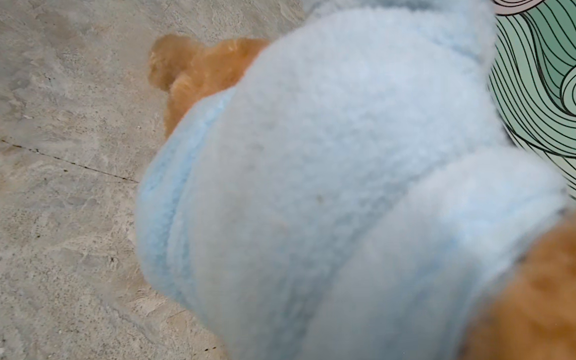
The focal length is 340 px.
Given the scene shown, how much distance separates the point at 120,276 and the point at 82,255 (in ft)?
0.07

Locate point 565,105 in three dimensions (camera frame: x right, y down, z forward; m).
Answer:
(0.456, -0.116, 0.477)

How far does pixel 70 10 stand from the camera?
31.6cm

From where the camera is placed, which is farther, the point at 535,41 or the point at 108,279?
the point at 535,41

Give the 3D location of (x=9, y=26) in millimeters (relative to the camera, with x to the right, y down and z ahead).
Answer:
(-183, -98, 284)

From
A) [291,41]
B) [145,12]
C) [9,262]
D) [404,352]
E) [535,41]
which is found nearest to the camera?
[404,352]

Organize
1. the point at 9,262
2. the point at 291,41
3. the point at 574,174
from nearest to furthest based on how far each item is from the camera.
the point at 291,41, the point at 9,262, the point at 574,174

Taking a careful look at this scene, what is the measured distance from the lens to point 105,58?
305 millimetres

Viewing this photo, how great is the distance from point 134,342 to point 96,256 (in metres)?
0.05

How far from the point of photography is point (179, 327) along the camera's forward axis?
21.8 cm

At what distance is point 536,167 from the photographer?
0.160ft

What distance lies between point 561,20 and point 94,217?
675mm

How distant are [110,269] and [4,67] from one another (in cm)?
14.5

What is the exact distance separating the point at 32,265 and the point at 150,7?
248 mm

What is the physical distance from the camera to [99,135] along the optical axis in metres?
0.27

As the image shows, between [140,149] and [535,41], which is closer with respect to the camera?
[140,149]

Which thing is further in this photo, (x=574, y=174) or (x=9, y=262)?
(x=574, y=174)

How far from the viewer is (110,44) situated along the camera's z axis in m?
0.32

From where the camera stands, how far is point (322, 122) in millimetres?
56

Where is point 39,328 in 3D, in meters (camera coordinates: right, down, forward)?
(-0.115, 0.067, 0.197)

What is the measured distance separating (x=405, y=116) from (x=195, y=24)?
0.37 m

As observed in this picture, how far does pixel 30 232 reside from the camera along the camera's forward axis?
8.60 inches

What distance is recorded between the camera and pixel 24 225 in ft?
0.72
